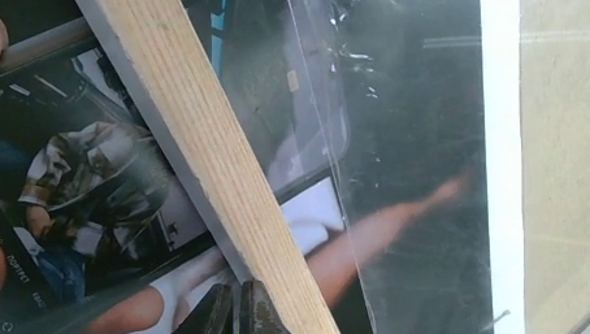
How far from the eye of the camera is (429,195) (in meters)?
0.204

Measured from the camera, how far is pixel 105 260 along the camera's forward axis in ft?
0.478

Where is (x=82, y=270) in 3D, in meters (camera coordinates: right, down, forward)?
(-0.056, 0.027, 0.143)

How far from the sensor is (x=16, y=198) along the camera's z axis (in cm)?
12.9

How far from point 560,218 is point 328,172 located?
14.0 cm

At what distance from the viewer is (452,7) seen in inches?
7.31

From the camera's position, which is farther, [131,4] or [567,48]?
[567,48]

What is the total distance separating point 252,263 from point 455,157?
9.2 cm

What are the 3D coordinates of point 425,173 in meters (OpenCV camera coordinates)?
(0.046, 0.003, 0.199)

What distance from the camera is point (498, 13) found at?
198 millimetres

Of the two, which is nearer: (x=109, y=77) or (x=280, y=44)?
(x=109, y=77)

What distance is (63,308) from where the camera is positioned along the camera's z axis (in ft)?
0.470

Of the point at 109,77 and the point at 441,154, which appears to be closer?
the point at 109,77

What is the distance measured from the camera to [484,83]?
204 millimetres

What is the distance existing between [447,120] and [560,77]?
2.54 inches

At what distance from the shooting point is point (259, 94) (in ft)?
0.507

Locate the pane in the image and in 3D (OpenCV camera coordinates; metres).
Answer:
(437, 142), at (0.049, -0.008, 0.198)
